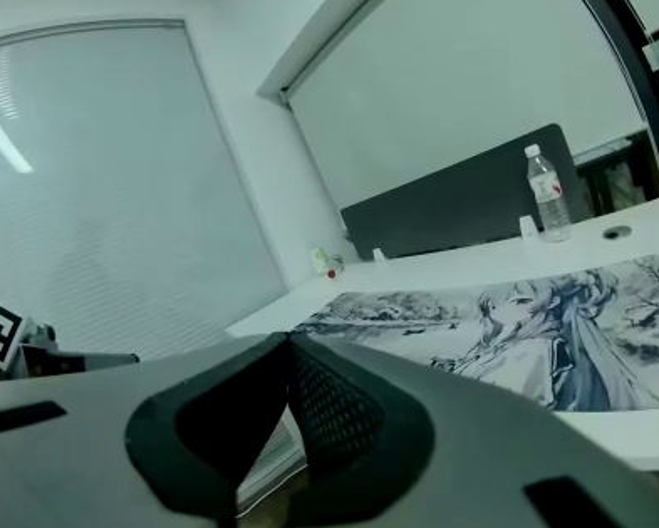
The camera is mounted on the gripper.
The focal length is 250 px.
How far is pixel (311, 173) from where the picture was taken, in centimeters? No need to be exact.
Approximately 129cm.
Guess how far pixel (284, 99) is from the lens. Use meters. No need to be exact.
Approximately 1.20m.
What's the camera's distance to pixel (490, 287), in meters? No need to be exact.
Approximately 0.51m.
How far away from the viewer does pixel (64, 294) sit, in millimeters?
Approximately 639mm.
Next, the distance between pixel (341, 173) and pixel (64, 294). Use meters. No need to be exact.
Approximately 1.27m.
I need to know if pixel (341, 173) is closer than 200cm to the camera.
Yes.
